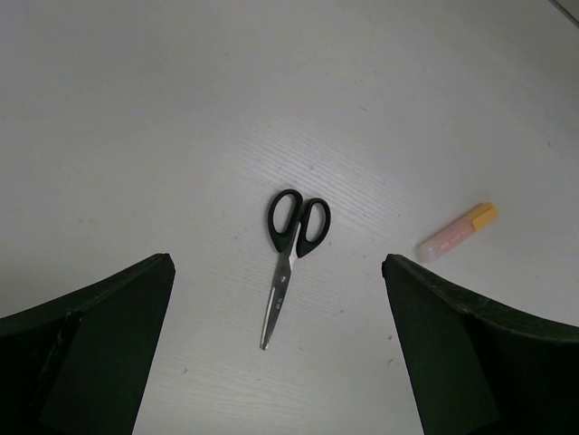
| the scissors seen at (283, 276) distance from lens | 34.7 cm |
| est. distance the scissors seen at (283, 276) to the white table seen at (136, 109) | 20.0 cm |
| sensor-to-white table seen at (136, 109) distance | 30.0 cm |
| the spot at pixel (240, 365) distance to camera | 33.6 cm |
